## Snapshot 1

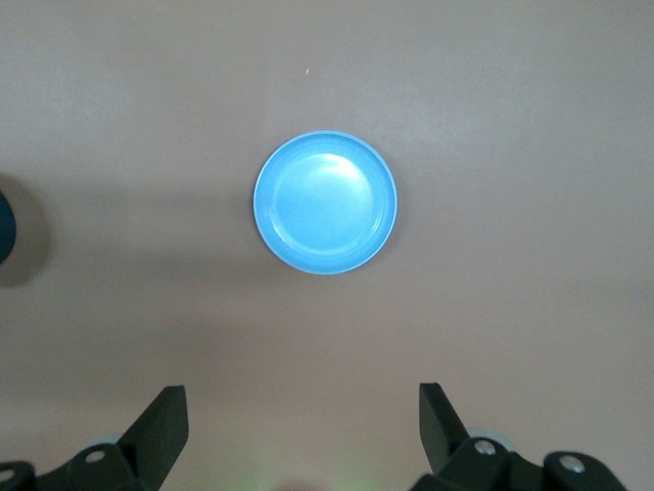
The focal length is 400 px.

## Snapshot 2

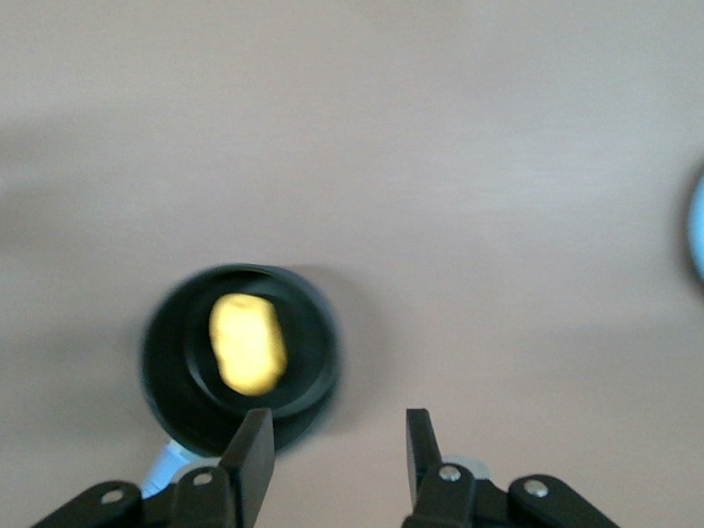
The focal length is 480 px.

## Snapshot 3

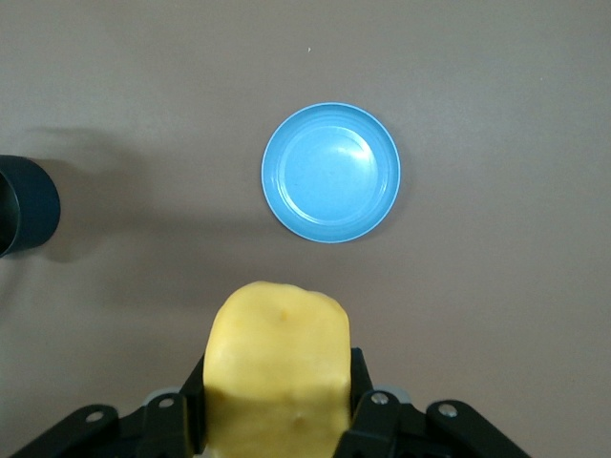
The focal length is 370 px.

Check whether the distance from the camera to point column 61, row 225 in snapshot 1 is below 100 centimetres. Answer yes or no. yes
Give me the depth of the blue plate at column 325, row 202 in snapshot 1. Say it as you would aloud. fifty-six centimetres
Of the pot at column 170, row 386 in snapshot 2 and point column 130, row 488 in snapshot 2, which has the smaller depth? point column 130, row 488 in snapshot 2
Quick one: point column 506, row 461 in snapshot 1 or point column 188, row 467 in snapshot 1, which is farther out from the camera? point column 188, row 467 in snapshot 1
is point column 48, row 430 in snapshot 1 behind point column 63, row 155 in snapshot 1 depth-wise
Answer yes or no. yes
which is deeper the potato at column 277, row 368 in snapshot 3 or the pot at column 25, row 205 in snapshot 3 the pot
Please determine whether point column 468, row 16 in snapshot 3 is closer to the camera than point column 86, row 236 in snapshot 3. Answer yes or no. yes
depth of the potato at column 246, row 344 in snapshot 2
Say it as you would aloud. forty-three centimetres
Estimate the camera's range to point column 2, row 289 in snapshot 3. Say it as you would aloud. sixty-six centimetres
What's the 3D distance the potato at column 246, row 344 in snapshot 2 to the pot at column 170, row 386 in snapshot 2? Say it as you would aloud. eight centimetres
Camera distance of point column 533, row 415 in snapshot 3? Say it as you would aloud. fifty-six centimetres
